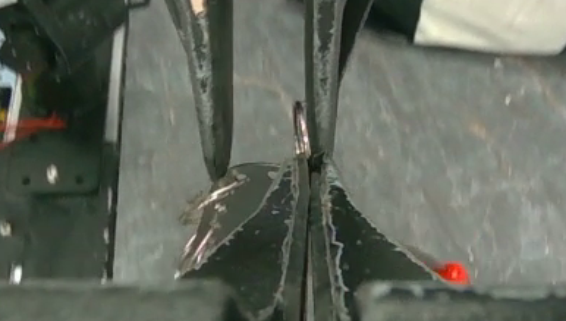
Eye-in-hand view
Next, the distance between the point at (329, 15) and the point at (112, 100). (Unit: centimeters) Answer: My estimate is 46.0 centimeters.
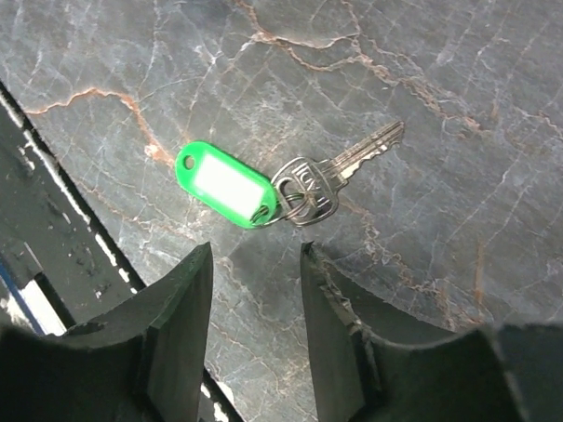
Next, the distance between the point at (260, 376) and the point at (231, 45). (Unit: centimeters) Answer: My estimate is 13.6 centimeters.
